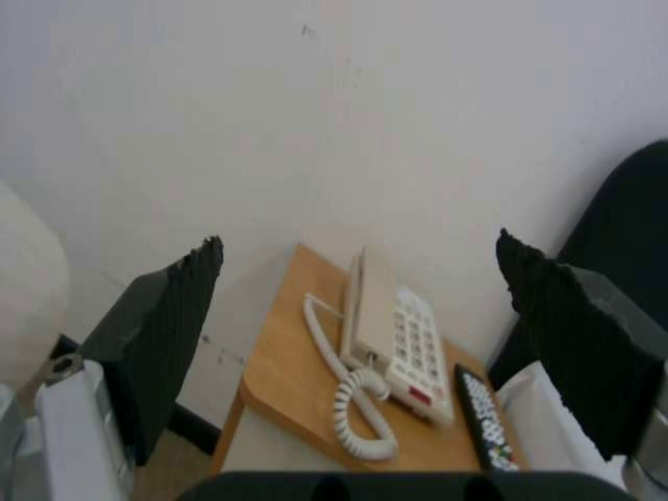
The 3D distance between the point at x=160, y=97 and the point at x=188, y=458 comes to 57.5 centimeters.
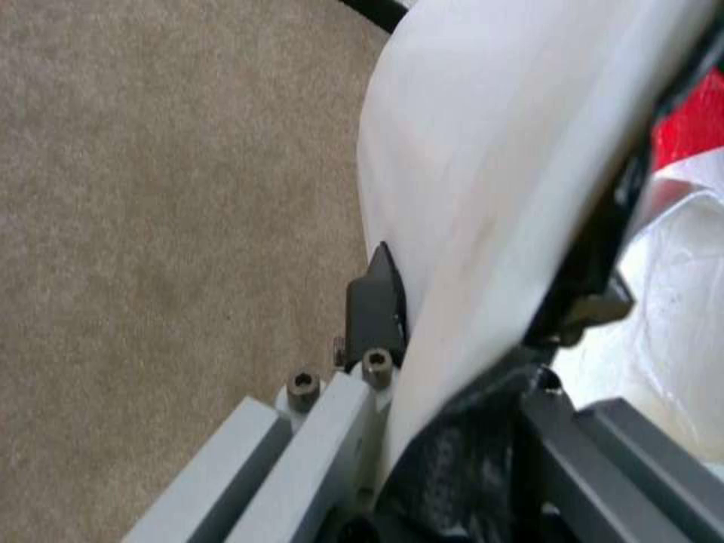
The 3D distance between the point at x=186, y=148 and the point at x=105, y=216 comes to 10.7 centimeters.
